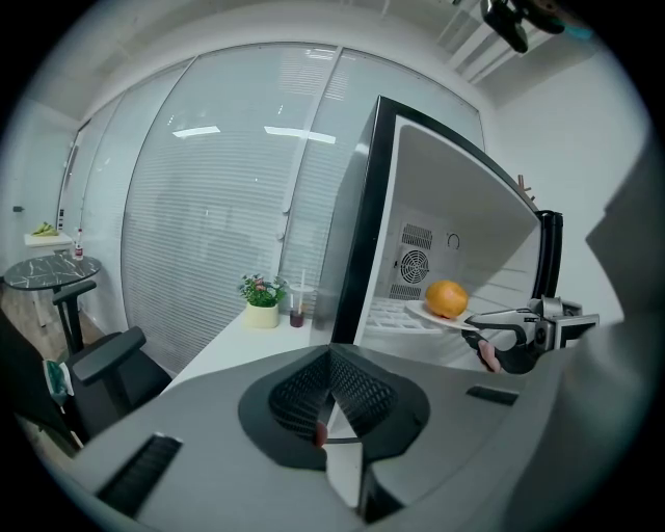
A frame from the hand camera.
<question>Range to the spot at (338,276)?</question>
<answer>Roughly 16.0 cm from the viewpoint.</answer>
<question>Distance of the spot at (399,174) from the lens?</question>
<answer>Depth: 21.1 cm.</answer>
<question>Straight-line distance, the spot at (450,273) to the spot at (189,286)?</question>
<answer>Roughly 104.1 cm.</answer>
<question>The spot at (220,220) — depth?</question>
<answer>Its depth is about 58.0 cm.</answer>
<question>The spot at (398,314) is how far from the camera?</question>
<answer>Approximately 24.5 cm.</answer>
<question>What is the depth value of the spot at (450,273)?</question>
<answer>Somewhere near 37.4 cm.</answer>
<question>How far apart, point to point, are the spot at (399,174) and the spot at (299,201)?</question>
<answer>It's about 46.6 cm.</answer>
